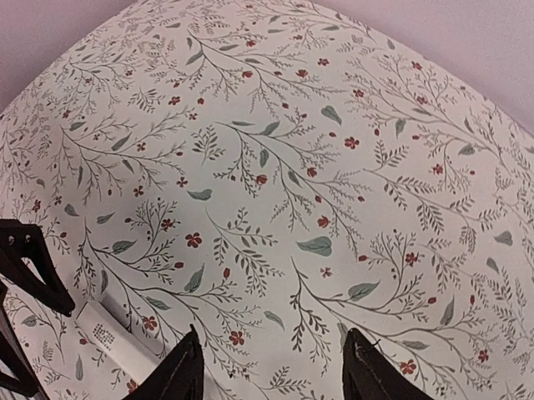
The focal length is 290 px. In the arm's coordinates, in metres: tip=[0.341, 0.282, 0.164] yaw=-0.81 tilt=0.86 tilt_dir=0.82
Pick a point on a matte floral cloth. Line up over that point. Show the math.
Matte floral cloth: at (253, 171)
Spot straight below the gripper: (285, 328)
Offset right in the image ≈ -0.028 m
Offset up in the image ≈ 0.159 m
Image right, in the arm's axes = (cos(yaw), sin(yaw)) = (cos(-0.81), sin(-0.81)) = (0.689, -0.724)
Image up, in the arm's axes = (-sin(yaw), cos(yaw)) = (0.724, 0.689)
Move = offset right × image right + offset up × image up = -0.028 × (0.689, -0.724) + 0.159 × (0.724, 0.689) = (0.096, 0.130) m
Target = tip + move = (0.341, 0.282) + (0.096, 0.130) = (0.437, 0.412) m
Length of the move = √(0.096² + 0.130²) = 0.162 m
Already lined up (within 0.02 m)? 0.162 ≥ 0.02, so no
